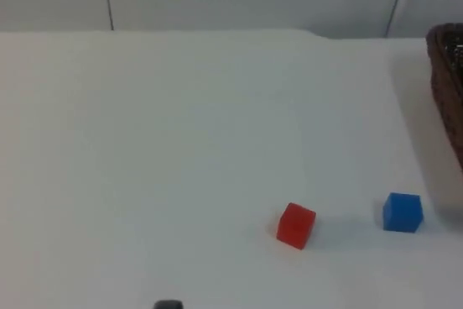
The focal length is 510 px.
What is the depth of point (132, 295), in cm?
47.5
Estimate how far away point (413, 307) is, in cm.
46.9
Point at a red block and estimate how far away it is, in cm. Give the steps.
Location: (296, 225)
Edges: (287, 243), (303, 207)
Size in pixels = sqrt((303 - 287)**2 + (243 - 207)**2) = 39 px
Real size ~ 3.9 cm
Depth = focal length * real size / size in pixels = 510 * 3.9 / 39 = 51.0 cm
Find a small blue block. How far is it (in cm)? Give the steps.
Location: (403, 212)
Edges: (401, 232), (404, 193)
Size in pixels = sqrt((404 - 401)**2 + (232 - 193)**2) = 39 px
Real size ~ 3.8 cm
Depth = focal length * real size / size in pixels = 510 * 3.8 / 39 = 49.7 cm
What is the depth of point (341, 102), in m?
0.64
